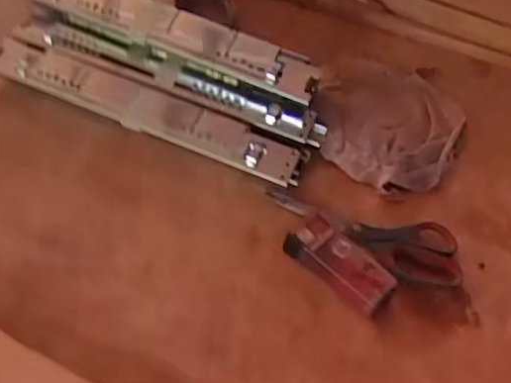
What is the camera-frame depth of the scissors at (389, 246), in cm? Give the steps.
Edges: (275, 202), (456, 239)
Actual size across the line of sight: about 18.3 cm
Size in pixels = sqrt((456 - 275)^2 + (239 - 202)^2) = 185 px
Focal length: about 590 px
Distance = focal length * actual size / size in pixels = 590 * 18.3 / 185 = 58.4 cm
